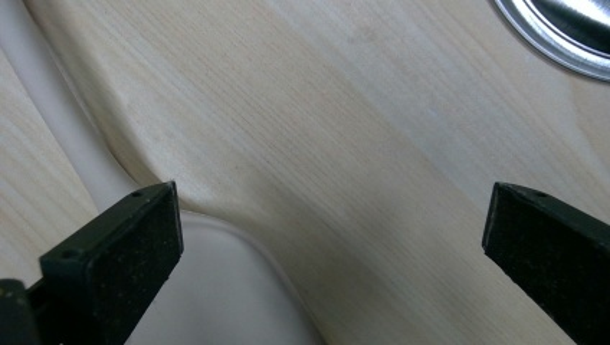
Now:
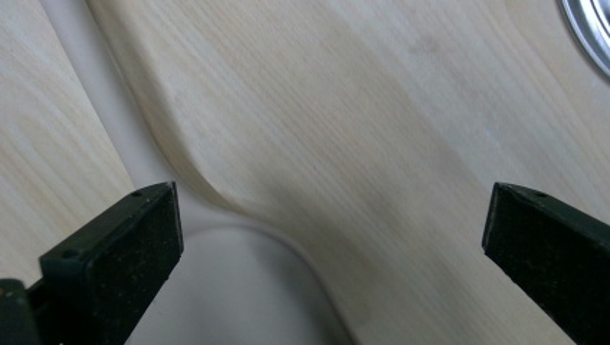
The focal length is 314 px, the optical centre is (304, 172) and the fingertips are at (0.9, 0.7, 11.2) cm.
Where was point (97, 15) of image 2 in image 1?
[47, 33]
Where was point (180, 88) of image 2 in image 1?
[132, 96]
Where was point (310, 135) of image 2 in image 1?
[260, 131]
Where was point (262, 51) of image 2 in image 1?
[208, 54]
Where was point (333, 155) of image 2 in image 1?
[285, 148]
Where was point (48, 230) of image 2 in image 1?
[9, 247]
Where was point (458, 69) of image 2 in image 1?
[397, 55]
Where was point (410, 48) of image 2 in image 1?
[349, 39]
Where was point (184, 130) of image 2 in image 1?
[139, 136]
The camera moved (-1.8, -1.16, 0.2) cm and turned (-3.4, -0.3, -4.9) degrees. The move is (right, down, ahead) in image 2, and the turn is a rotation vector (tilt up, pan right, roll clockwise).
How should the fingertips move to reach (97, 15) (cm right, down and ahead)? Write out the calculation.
Match in image 1: (47, 33)
Lens distortion: small
Without the rotation = (47, 33) rotated by (3.4, 0.3, 4.9) degrees = (56, -12)
Parallax in x = 56 - 97 = -41 px
Pixels from centre = 56 - 304 = -248 px
Depth = (focal length × move right - pixels from centre × move ahead) / parallax = (314 × (-1.8) - (-248) × 0.2) / (-41) = (-565.2 - (-49.6)) / (-41) = -515.6 / (-41) = 12.6 cm
Right of the camera = (x - centre x) × depth / focal length = (97 - 304) × 12.6 / 314 = -8.3 cm
Down from the camera = (y - centre y) × depth / focal length = (15 - 172) × 12.6 / 314 = -6.3 cm
From the fingertips = (right, down, depth) - fingertips = (-8.3, -6.3, 12.6) - (0.9, 0.7, 11.2) = (-9.2, -7.0, 1.4) cm
Would the fingertips close on that exact spot? no
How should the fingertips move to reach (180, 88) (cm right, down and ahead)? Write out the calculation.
Match in image 1: (132, 96)
Lens distortion: small
Without the rotation = (132, 96) rotated by (3.4, 0.3, 4.9) degrees = (139, 62)
Parallax in x = 139 - 180 = -41 px
Pixels from centre = 139 - 304 = -165 px
Depth = (focal length × move right - pixels from centre × move ahead) / parallax = (314 × (-1.8) - (-165) × 0.2) / (-41) = (-565.2 - (-33)) / (-41) = -532.2 / (-41) = 13.0 cm
Right of the camera = (x - centre x) × depth / focal length = (180 - 304) × 13.0 / 314 = -5.1 cm
Down from the camera = (y - centre y) × depth / focal length = (88 - 172) × 13.0 / 314 = -3.5 cm
From the fingertips = (right, down, depth) - fingertips = (-5.1, -3.5, 13.0) - (0.9, 0.7, 11.2) = (-6.0, -4.2, 1.8) cm
Would the fingertips close on that exact spot? no
